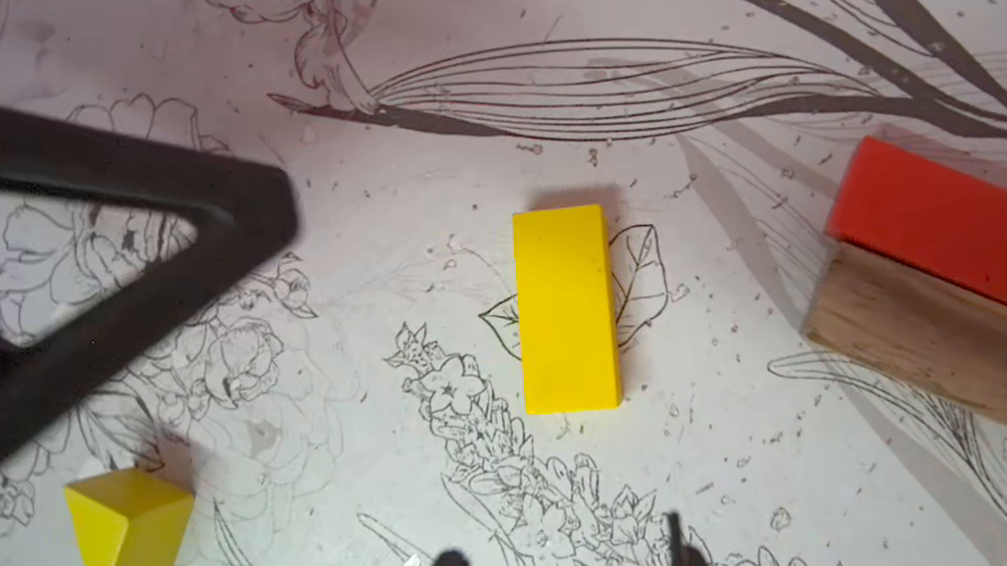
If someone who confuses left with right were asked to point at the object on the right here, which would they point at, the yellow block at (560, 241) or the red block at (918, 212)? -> the yellow block
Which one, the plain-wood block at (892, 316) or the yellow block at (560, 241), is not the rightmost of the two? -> the yellow block
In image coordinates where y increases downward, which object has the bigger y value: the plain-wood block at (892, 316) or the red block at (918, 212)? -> the plain-wood block
